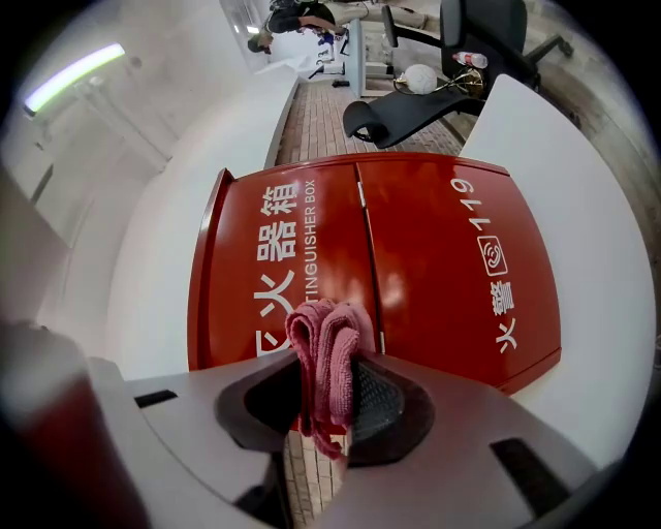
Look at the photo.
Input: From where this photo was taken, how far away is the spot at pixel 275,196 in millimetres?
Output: I'd say 178mm.
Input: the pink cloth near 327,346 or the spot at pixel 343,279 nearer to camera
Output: Closer: the pink cloth near 327,346
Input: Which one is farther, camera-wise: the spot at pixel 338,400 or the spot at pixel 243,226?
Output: That would be the spot at pixel 243,226.
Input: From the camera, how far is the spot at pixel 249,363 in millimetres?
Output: 68mm, roughly.
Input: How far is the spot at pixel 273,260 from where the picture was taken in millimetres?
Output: Depth: 157mm.
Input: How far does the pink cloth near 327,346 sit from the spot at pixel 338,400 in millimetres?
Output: Around 32mm.
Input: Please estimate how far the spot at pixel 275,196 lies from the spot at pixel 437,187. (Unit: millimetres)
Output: About 203mm.
